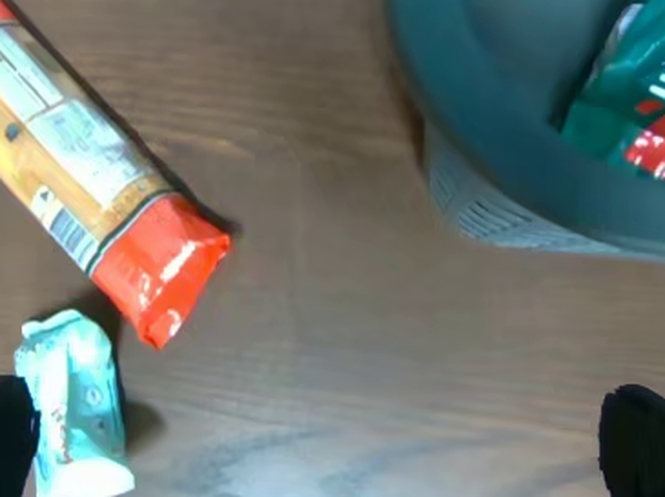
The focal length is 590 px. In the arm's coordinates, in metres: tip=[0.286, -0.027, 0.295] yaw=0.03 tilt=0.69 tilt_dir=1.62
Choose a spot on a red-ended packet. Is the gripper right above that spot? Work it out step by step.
Red-ended packet: at (124, 223)
Going straight down, the gripper lands at: (322, 361)
Error right in the picture ≈ -0.125 m
Error up in the picture ≈ 0.086 m
Picture right, in the arm's axes = (cos(yaw), sin(yaw)) = (cos(0.03), sin(0.03)) = (1.000, 0.030)
Picture up, in the arm's axes = (-sin(yaw), cos(yaw)) = (-0.030, 1.000)
Move = error right × picture right + error up × picture up = -0.125 × (1.000, 0.030) + 0.086 × (-0.030, 1.000) = (-0.128, 0.082) m
Target = tip + move = (0.286, -0.027) + (-0.128, 0.082) = (0.158, 0.055) m
Length of the move = √((-0.128)² + 0.082²) = 0.152 m
Lined up (within 0.02 m)? 0.152 ≥ 0.02, so no
